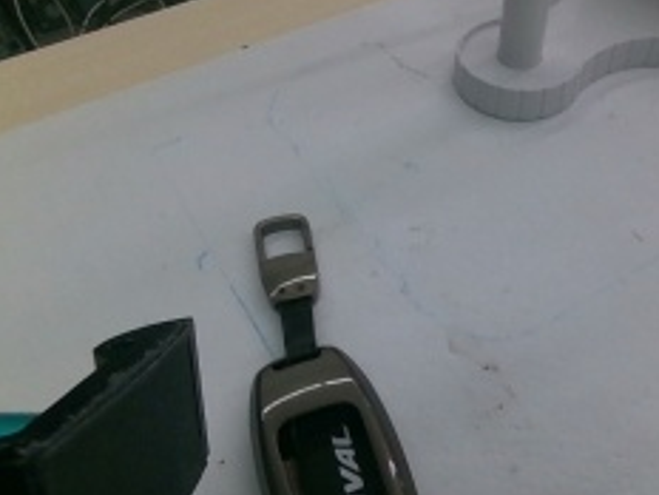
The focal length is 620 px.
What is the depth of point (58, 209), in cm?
24.5
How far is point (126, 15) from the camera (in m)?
1.408
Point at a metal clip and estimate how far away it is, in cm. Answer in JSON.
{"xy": [288, 268], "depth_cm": 21.9}
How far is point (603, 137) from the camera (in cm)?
27.0
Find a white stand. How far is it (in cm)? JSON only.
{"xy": [629, 21], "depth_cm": 29.5}
